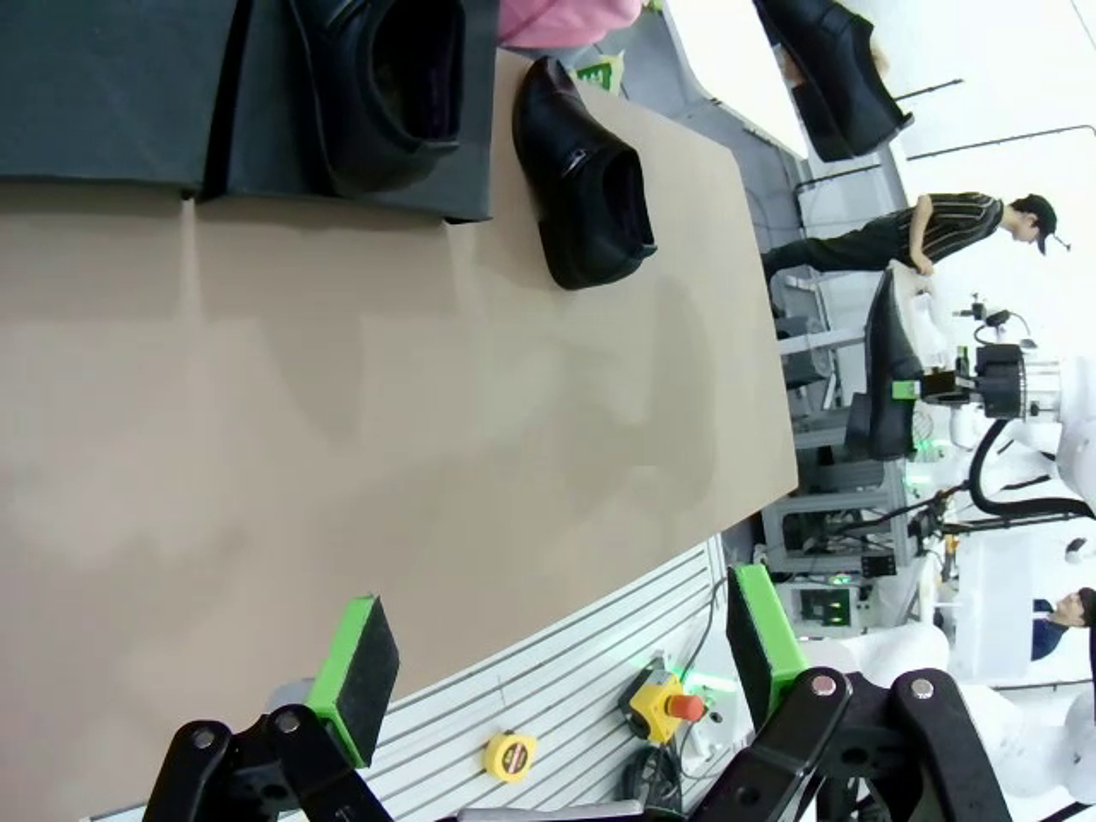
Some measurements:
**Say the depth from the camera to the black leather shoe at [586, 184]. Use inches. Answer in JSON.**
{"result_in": 21.9}

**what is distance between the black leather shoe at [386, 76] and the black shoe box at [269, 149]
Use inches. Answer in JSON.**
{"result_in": 3.4}

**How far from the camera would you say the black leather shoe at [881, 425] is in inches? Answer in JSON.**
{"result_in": 29.4}

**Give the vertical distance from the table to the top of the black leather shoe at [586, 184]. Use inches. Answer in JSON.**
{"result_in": 3.6}

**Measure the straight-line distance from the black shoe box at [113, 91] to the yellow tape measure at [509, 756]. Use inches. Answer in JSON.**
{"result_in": 28.5}

